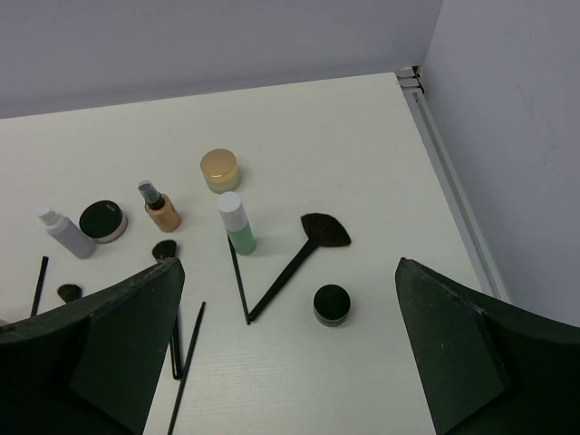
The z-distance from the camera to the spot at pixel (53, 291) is 49.7cm.
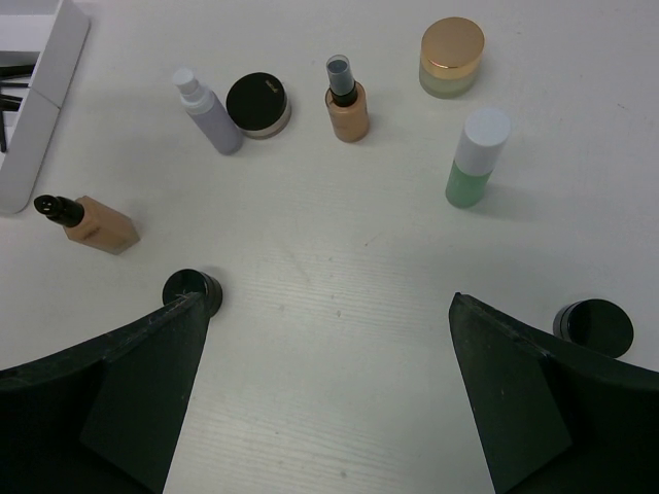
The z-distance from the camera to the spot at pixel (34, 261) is 43.0cm.
